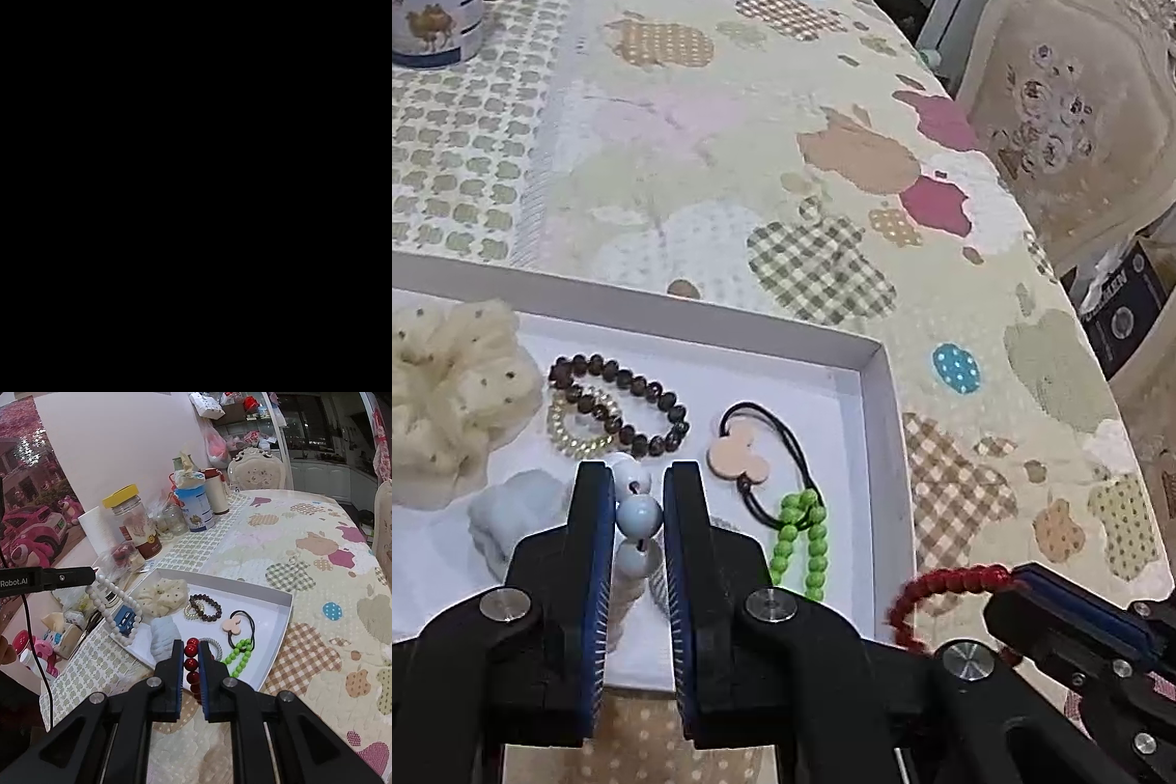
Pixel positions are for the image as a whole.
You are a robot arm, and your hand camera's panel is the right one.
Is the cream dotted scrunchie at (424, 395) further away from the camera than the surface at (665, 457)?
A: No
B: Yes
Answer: A: No
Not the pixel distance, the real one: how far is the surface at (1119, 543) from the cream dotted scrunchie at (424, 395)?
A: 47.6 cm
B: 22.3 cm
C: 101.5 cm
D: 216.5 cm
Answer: A: 47.6 cm
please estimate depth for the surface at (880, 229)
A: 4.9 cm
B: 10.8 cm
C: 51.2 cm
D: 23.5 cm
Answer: C: 51.2 cm
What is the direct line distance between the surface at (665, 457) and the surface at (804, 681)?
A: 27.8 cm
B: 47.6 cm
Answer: A: 27.8 cm
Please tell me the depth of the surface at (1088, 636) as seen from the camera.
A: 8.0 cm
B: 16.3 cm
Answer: B: 16.3 cm
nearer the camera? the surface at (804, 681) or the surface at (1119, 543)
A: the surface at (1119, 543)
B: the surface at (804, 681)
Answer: B: the surface at (804, 681)
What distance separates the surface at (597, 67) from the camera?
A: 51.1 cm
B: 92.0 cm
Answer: A: 51.1 cm
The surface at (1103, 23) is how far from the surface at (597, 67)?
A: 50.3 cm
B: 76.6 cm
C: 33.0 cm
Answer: B: 76.6 cm
